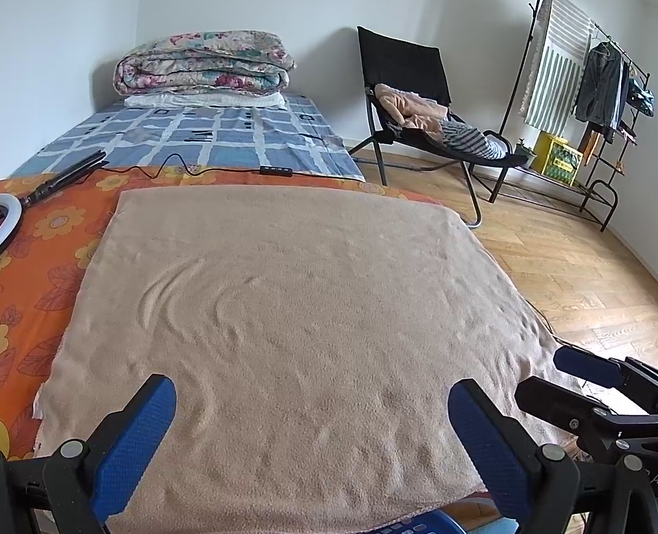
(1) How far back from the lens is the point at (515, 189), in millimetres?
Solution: 2069 mm
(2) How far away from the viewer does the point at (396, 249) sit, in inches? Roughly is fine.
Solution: 20 in
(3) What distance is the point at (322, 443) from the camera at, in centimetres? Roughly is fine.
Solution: 26 cm
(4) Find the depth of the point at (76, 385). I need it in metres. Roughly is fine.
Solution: 0.23 m
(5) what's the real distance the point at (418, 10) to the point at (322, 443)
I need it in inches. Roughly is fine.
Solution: 81 in
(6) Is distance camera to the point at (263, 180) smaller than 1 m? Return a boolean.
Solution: true
